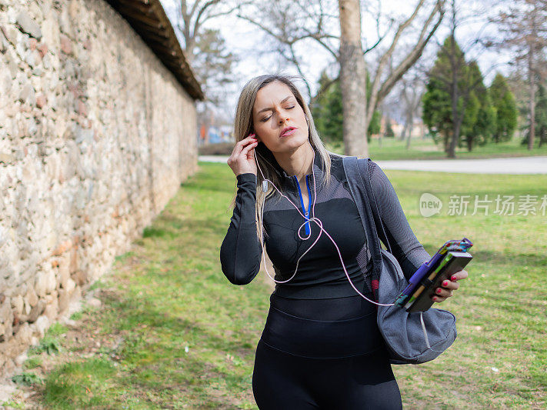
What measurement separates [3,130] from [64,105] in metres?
1.47

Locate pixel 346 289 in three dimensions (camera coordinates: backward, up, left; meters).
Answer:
(-1.72, -0.28, -0.25)

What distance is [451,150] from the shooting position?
28.4 metres

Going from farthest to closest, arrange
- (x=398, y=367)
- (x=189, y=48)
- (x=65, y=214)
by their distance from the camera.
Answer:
(x=189, y=48)
(x=65, y=214)
(x=398, y=367)

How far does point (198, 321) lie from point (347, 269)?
371cm

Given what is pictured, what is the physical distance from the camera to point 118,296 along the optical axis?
5647mm

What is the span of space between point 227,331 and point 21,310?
72.3 inches

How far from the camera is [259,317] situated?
5316 mm

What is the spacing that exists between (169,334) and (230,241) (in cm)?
334

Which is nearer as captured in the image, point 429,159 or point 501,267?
point 501,267

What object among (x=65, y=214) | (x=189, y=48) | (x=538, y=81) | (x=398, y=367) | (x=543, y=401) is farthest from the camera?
(x=538, y=81)

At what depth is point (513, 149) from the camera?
32832 mm

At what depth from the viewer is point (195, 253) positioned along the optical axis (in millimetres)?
7842

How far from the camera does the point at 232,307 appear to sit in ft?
18.5

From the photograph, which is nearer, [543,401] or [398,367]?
[543,401]

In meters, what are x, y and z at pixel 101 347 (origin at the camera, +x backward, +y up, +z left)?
(-4.39, -1.21, 1.45)

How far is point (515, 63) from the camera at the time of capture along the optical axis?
2513 centimetres

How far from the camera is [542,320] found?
4.68 m

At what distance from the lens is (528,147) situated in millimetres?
32010

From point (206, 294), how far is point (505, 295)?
331 cm

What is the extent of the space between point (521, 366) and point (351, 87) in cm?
645

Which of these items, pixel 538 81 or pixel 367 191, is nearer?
pixel 367 191

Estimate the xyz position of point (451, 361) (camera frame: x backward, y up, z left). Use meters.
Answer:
(-4.14, -1.26, -1.44)
